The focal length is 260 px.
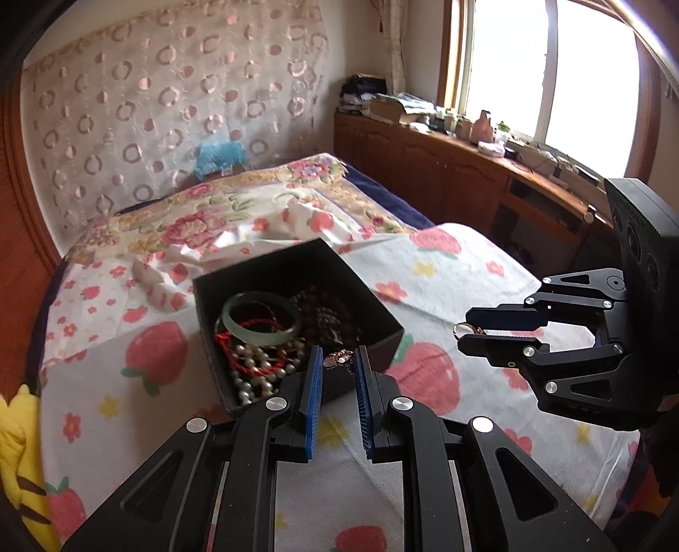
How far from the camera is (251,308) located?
23.6 cm

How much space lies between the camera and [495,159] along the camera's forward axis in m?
1.016

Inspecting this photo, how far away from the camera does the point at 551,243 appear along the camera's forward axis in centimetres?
113.4

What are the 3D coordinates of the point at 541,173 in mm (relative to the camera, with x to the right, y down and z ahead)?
(1139, -648, 1034)

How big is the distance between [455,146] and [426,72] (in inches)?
34.38

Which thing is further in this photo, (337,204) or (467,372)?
(337,204)

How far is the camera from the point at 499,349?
0.132 metres

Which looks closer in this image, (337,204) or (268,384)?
(268,384)

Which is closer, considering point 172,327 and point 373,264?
point 172,327

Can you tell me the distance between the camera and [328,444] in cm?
16.4

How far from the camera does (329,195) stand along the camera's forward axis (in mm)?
1061

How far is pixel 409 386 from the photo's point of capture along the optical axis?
0.659 feet

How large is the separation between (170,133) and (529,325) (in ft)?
6.623

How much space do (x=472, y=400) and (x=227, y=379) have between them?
0.668ft

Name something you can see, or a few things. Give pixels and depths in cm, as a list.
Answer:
- black box (296, 271): 24.9 cm
- headboard curtain (169, 106): 113.1 cm
- bed (446, 271): 30.9 cm

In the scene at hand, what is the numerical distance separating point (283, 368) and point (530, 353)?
0.563ft

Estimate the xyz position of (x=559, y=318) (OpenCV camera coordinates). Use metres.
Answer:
(0.153, 0.020, 0.133)

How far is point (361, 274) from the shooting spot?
0.296m
